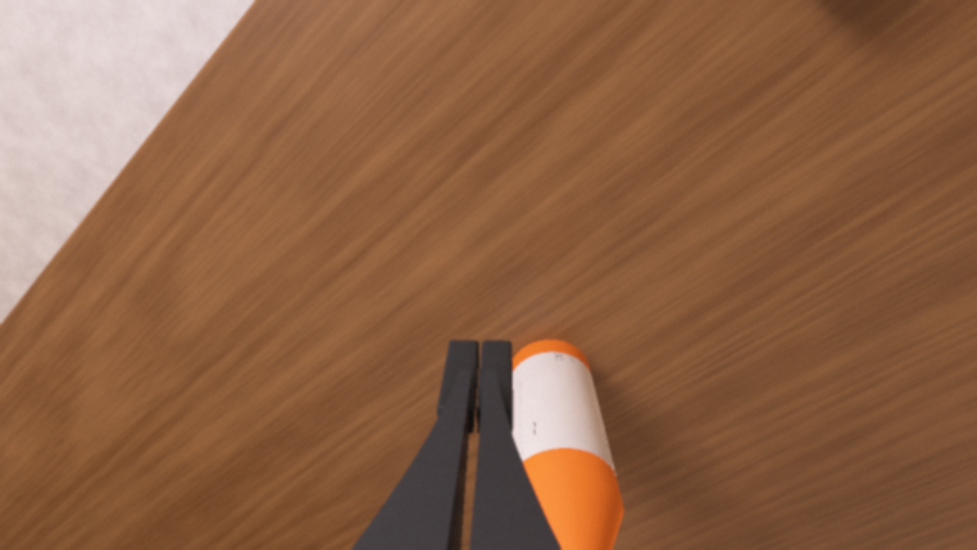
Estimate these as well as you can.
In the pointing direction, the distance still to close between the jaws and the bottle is 0.073 m.
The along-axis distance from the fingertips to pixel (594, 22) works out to 0.167 m.
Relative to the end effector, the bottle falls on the right.
